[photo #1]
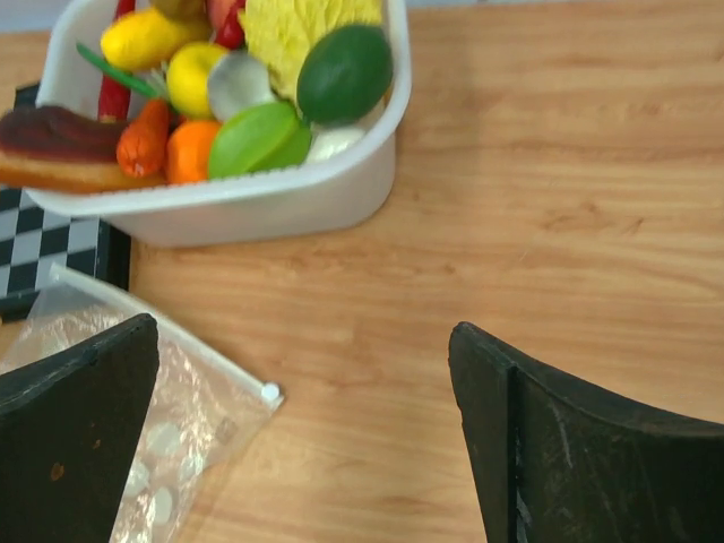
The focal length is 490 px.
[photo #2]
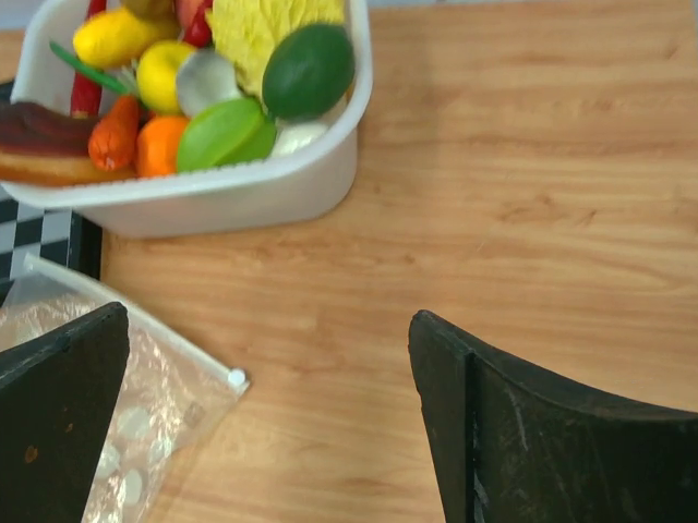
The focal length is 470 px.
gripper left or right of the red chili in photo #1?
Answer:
right
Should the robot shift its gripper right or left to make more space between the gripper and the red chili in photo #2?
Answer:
right
